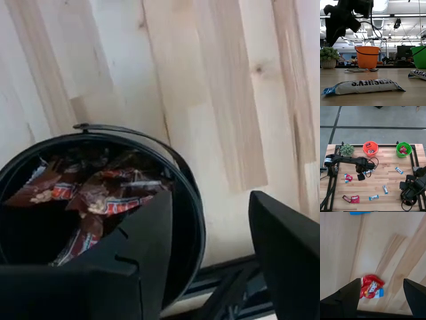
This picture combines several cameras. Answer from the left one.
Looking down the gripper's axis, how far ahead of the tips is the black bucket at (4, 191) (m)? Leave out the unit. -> 0.071
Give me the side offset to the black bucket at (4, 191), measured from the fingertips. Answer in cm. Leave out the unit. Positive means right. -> -13.1
